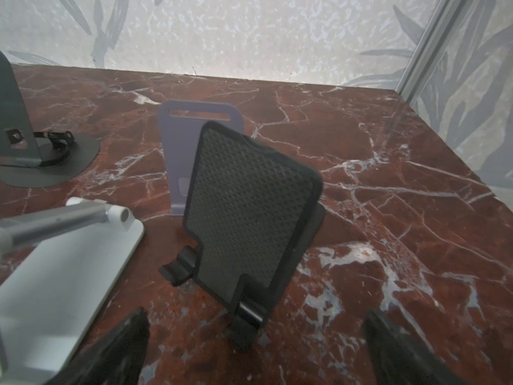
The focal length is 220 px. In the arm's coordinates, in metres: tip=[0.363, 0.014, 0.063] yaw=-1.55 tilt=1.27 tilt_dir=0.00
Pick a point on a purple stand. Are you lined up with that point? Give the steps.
Purple stand: pixel (178, 127)
Spot straight below the gripper: (247, 342)
Error right in the picture ~ -0.050 m
Error up in the picture ~ 0.106 m
Picture right, in the arm's axes = (cos(yaw), sin(yaw)) = (cos(-1.55), sin(-1.55)) = (0.021, -1.000)
Picture up, in the arm's axes = (-sin(yaw), cos(yaw)) = (1.000, 0.021)
Move = error right * picture right + error up * picture up = -0.050 * (0.021, -1.000) + 0.106 * (1.000, 0.021) = (0.105, 0.052) m
Target = tip + move = (0.363, 0.014) + (0.105, 0.052) = (0.468, 0.066) m
Length of the move = sqrt(0.105**2 + 0.052**2) = 0.117 m
Lined up (within 0.02 m)? 0.117 >= 0.02, so no
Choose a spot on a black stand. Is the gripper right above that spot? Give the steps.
Black stand: pixel (33, 157)
Spot straight below the gripper: (247, 342)
Error right in the picture ~ -0.182 m
Error up in the picture ~ 0.122 m
Picture right, in the arm's axes = (cos(yaw), sin(yaw)) = (cos(-1.55), sin(-1.55)) = (0.021, -1.000)
Picture up, in the arm's axes = (-sin(yaw), cos(yaw)) = (1.000, 0.021)
Move = error right * picture right + error up * picture up = -0.182 * (0.021, -1.000) + 0.122 * (1.000, 0.021) = (0.118, 0.185) m
Target = tip + move = (0.363, 0.014) + (0.118, 0.185) = (0.481, 0.199) m
Length of the move = sqrt(0.118**2 + 0.185**2) = 0.219 m
Lined up (within 0.02 m)? 0.219 >= 0.02, so no
